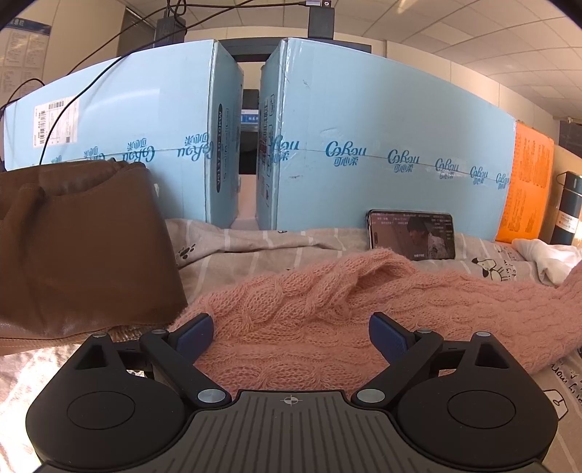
Prompt: Checking: how far is the patterned bedsheet at <255, 251> from my camera right now?
a) 61.0 centimetres
b) 41.2 centimetres
c) 27.8 centimetres
d) 90.3 centimetres
Response: c

Prompt: If you measured straight from the patterned bedsheet at <255, 251> to the folded brown garment at <73, 247> with a ruler, what would you get?
a) 17.8 centimetres
b) 9.2 centimetres
Response: a

Prompt: Please tell me the depth of the folded brown garment at <73, 247> as seen from the camera.
a) 16.8 centimetres
b) 4.7 centimetres
c) 8.9 centimetres
d) 31.8 centimetres
Response: a

Prompt: What is the direct line distance between the spot at <237, 20> and the spot at <103, 310>?
a) 416.4 centimetres
b) 1325.6 centimetres
c) 743.0 centimetres
Response: a

Prompt: Depth of the spot at <327, 89> minus depth of the spot at <103, 310>?
a) 8.9 centimetres
b) 12.5 centimetres
Response: b

Prompt: I want to know how far the spot at <273, 24> is from the camera.
a) 829.9 centimetres
b) 582.3 centimetres
c) 286.7 centimetres
d) 408.6 centimetres
Response: c

Prompt: Looking at this photo, is the spot at <343, 180> or the spot at <111, 355> farther from where the picture was taken?
a) the spot at <343, 180>
b) the spot at <111, 355>
Response: a

Prompt: The spot at <343, 180> is how far from the spot at <327, 89>?
a) 11.3 centimetres
b) 22.5 centimetres
c) 44.5 centimetres
d) 88.1 centimetres
Response: a

